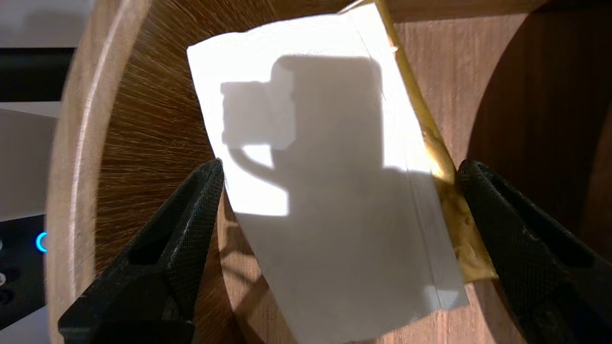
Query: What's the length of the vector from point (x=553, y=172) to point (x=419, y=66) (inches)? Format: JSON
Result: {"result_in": 3.7}
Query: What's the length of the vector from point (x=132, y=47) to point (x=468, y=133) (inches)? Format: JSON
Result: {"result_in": 6.8}
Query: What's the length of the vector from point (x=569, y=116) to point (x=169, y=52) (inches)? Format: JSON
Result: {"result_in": 8.1}
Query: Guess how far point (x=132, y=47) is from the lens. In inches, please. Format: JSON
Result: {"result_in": 4.5}
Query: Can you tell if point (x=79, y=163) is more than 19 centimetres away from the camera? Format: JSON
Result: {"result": false}
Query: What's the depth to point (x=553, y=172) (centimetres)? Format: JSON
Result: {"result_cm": 16.7}
